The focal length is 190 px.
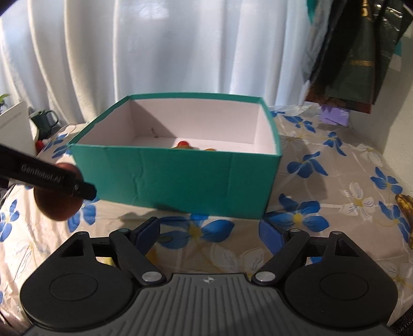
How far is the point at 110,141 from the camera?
1.099 feet

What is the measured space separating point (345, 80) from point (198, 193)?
1.195ft

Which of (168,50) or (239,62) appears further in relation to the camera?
(239,62)

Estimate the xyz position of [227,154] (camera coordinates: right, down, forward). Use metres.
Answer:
(0.019, -0.021, 0.198)

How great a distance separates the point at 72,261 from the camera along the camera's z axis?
0.176 ft

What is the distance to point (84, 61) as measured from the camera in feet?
1.27

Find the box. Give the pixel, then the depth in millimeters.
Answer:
(181, 178), 227 millimeters

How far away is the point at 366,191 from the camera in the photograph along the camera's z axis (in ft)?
0.97

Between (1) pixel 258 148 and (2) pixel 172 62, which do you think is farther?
(2) pixel 172 62

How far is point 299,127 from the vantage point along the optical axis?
1.613ft

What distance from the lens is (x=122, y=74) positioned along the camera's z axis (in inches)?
17.39

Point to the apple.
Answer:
(58, 204)

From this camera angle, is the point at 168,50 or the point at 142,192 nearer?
the point at 142,192

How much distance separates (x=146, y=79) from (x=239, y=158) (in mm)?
429

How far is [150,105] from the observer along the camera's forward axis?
38.4cm

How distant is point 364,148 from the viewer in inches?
16.12

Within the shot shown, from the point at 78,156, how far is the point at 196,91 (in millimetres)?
409

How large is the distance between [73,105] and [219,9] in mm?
539

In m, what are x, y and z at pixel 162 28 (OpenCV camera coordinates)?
(-0.120, -0.383, 0.388)
